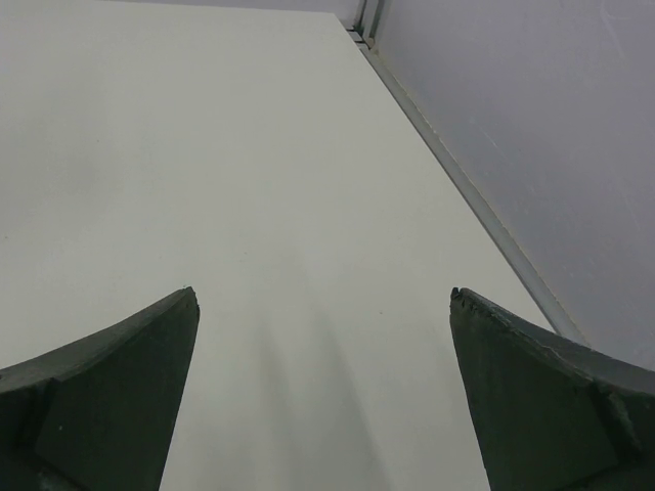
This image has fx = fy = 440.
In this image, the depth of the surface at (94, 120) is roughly 33.7 cm.
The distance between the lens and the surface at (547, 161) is 36.1 cm.
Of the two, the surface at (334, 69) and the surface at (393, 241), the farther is the surface at (334, 69).
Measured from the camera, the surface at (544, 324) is 29.8 cm away.
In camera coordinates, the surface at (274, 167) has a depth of 34.3 cm.
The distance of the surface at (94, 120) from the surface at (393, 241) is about 24.5 cm.
